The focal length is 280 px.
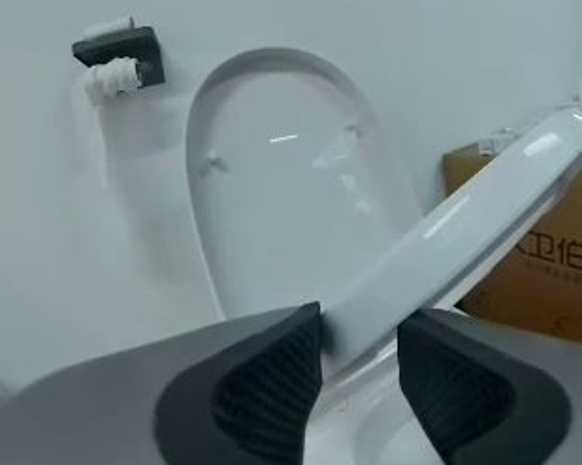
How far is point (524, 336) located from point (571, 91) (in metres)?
1.81

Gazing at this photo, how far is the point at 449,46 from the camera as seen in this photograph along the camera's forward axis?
70.2 centimetres

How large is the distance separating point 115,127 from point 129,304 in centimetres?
40.5

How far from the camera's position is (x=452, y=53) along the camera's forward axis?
71.2 cm

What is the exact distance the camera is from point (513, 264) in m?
0.66

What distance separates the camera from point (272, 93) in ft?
1.51

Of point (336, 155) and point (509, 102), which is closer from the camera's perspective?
point (336, 155)

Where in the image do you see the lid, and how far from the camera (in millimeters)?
(283, 164), 472 millimeters

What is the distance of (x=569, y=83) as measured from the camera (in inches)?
35.62

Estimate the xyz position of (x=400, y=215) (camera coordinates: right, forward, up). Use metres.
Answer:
(0.204, 0.510, 0.028)

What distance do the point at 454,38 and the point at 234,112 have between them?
2.672ft

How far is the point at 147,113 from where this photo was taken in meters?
0.59

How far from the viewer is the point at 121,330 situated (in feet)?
2.27

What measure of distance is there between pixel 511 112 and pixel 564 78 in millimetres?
601

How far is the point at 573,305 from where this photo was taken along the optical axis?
0.50 m

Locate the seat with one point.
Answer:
[501, 196]

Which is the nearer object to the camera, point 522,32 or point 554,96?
point 522,32

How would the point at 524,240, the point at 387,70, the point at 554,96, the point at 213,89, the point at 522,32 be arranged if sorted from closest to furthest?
the point at 213,89, the point at 524,240, the point at 387,70, the point at 522,32, the point at 554,96

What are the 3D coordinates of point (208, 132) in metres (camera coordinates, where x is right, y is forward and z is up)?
(-0.134, 0.432, 0.152)
